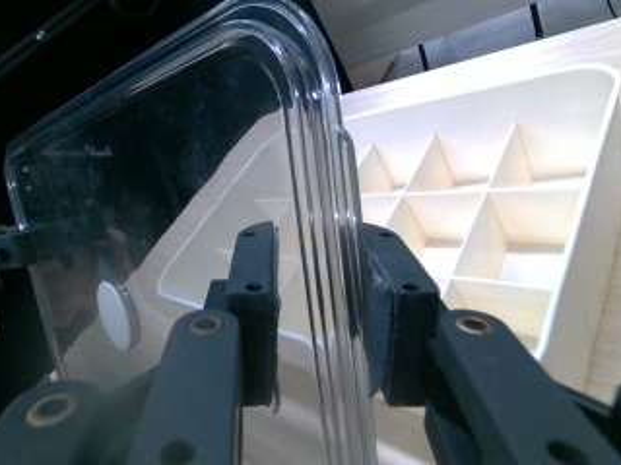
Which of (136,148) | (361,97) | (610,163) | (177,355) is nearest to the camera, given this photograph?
(177,355)

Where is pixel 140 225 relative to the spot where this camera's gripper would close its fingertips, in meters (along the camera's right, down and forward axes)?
(-0.086, -0.010, 0.096)

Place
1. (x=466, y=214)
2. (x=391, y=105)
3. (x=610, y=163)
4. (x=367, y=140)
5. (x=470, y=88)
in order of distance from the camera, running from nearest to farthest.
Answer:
1. (x=610, y=163)
2. (x=466, y=214)
3. (x=367, y=140)
4. (x=470, y=88)
5. (x=391, y=105)

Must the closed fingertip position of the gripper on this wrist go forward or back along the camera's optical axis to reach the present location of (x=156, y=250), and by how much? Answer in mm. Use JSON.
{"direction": "forward", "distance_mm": 90}

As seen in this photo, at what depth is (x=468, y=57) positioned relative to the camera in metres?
1.707

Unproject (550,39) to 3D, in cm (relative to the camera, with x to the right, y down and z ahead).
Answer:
(22.3, -18.1, 41.2)

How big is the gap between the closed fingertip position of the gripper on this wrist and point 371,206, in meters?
0.208

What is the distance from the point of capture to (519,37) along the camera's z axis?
159.6 centimetres

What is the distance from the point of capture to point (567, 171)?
28.9 centimetres

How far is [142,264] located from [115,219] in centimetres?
3.2

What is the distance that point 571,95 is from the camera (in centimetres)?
25.3

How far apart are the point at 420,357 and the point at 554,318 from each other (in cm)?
10.5

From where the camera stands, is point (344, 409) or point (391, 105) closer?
point (344, 409)

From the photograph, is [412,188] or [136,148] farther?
[412,188]

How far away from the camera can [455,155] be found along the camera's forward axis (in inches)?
12.83

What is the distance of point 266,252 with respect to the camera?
0.091 m

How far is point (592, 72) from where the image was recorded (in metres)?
0.236

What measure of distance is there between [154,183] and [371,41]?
1.645 meters

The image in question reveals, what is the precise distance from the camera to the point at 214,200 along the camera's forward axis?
0.172 m

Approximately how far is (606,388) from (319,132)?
0.196 meters

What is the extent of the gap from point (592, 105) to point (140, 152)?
0.813ft

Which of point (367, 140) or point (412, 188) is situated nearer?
point (412, 188)

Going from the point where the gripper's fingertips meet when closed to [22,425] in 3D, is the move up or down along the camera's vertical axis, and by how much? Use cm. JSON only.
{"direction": "down", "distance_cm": 1.7}

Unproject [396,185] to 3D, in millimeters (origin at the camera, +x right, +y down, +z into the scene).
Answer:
(75, -42, 379)

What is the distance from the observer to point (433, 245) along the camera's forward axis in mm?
310

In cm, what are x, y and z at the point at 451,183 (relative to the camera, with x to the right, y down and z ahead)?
(10.9, -3.9, 33.9)

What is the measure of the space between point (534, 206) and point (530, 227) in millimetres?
19
